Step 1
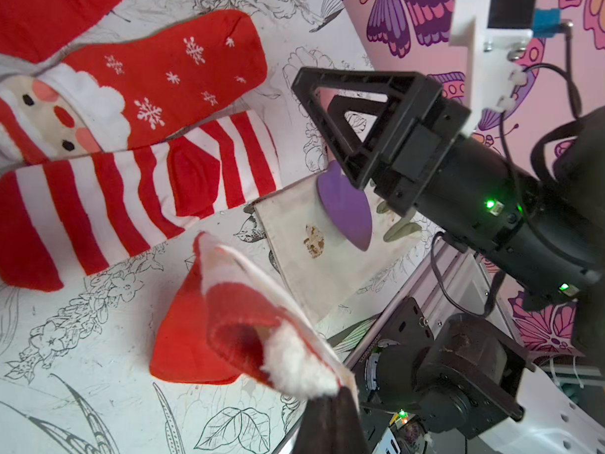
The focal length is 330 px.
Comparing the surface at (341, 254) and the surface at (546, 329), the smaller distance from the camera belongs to the surface at (341, 254).
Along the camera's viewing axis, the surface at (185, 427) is 27 cm out.
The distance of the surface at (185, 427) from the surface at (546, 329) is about 59 cm.
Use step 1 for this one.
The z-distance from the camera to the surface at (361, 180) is 19 cm.
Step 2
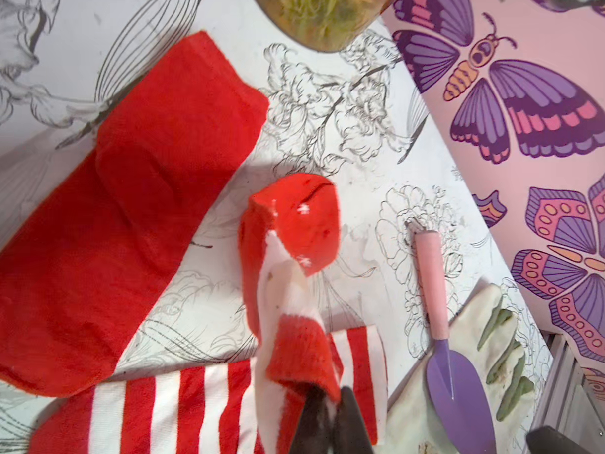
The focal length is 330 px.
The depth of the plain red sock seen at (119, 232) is 21 cm.
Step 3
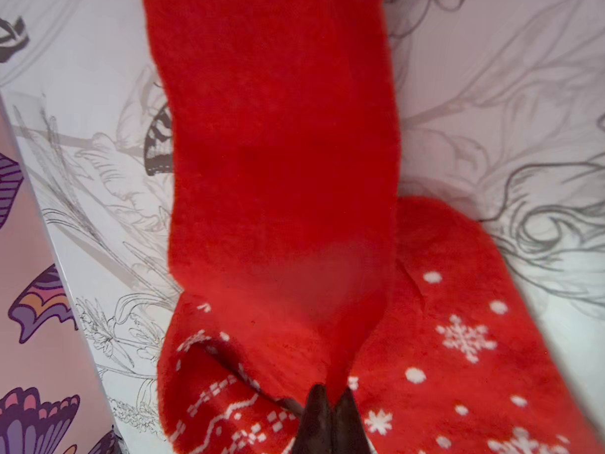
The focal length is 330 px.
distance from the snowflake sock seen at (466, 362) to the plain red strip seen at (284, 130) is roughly 9 cm
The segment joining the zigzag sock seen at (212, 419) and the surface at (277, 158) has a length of 12 cm.
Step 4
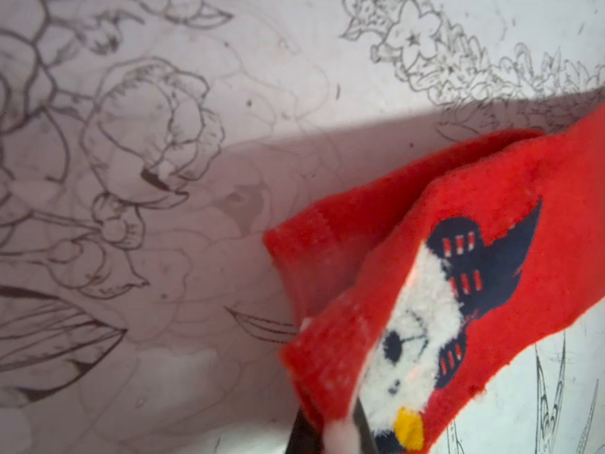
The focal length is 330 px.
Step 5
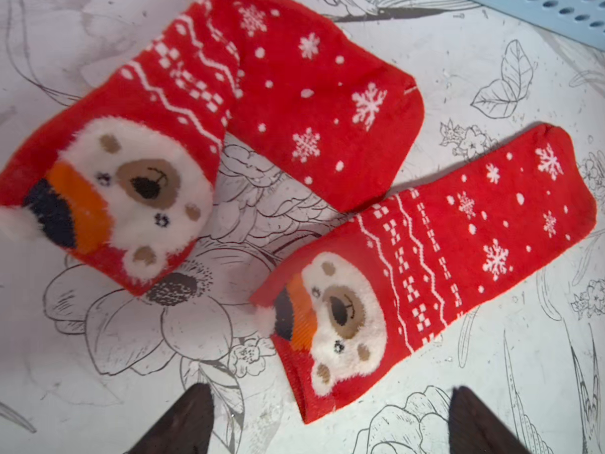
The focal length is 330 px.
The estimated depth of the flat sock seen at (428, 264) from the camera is 19 cm.
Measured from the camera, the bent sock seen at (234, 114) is 17 cm away.
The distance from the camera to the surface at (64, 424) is 15 cm.
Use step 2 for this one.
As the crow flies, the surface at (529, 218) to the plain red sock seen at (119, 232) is 47 cm.
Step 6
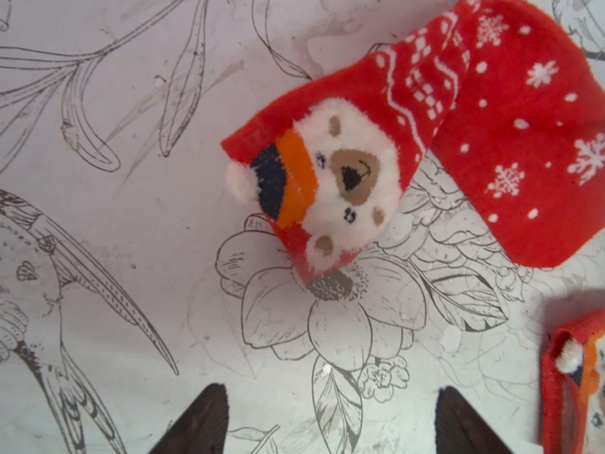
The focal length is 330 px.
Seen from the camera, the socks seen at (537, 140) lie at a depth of 14 cm.
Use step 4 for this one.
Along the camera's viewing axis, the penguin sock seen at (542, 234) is 12 cm out.
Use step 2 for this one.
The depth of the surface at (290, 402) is 10 cm.
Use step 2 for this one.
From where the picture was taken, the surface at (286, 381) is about 10 cm away.
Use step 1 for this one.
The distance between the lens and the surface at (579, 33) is 36 cm.
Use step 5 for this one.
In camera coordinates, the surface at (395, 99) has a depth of 18 cm.
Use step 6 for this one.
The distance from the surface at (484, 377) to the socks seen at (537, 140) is 11 cm.
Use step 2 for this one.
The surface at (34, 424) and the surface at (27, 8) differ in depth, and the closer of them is the surface at (34, 424).
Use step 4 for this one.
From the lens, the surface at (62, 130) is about 8 cm away.
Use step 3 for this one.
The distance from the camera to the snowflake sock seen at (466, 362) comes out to 11 cm.
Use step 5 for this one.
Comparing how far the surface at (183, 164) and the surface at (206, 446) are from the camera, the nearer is the surface at (206, 446).
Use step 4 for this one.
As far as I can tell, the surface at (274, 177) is 9 cm from the camera.
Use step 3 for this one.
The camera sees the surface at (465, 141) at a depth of 9 cm.
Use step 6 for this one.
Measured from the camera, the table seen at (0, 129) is 14 cm away.
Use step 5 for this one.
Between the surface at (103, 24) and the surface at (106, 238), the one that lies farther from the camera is the surface at (103, 24).
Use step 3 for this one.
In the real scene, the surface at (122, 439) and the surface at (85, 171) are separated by 24 cm, point to point.
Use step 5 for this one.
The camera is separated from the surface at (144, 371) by 16 cm.
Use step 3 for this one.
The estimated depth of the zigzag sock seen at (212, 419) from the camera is 16 cm.
